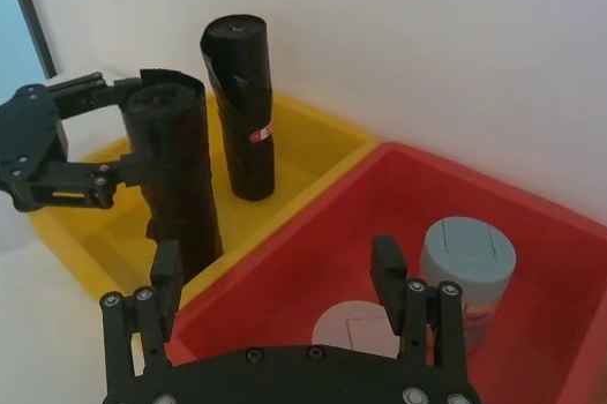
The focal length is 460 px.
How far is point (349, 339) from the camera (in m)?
0.218
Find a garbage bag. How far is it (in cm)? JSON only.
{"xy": [234, 73], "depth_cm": 33.2}
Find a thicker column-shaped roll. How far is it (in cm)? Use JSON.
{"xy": [175, 154], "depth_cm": 25.6}
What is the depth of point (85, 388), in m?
0.288
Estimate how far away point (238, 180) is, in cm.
40.6
